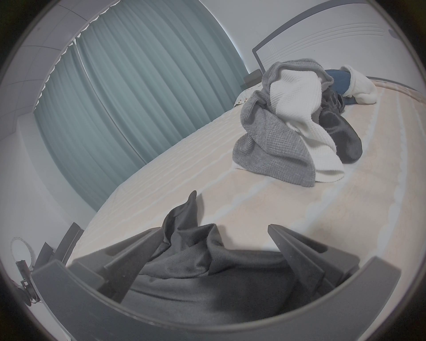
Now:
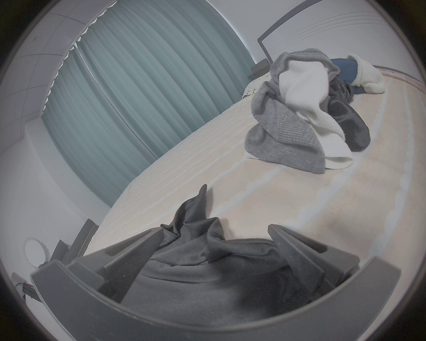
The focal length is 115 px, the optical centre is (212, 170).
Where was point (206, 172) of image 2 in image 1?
[193, 181]
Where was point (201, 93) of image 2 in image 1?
[193, 100]
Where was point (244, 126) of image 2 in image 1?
[233, 135]
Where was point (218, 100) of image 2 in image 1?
[211, 108]
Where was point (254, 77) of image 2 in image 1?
[246, 86]
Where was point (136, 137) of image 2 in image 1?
[126, 140]
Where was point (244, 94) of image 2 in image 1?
[236, 103]
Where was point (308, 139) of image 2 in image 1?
[298, 151]
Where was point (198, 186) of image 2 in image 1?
[185, 194]
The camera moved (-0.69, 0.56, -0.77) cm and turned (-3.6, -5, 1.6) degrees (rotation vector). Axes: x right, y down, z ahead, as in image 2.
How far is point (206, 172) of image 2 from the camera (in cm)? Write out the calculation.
Same point in image 1: (193, 181)
Lens distortion: small
Corrected for the turn = (193, 181) rotated by (3.6, 5, -1.6) degrees = (203, 174)
Disparity in x = 203 − 206 = -3 px, too small to triangulate
Depth by eye ≈ 28.1 cm
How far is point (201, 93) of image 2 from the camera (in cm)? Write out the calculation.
Same point in image 1: (193, 100)
Lens distortion: too large to triangulate
Depth by eye ≈ 114.7 cm
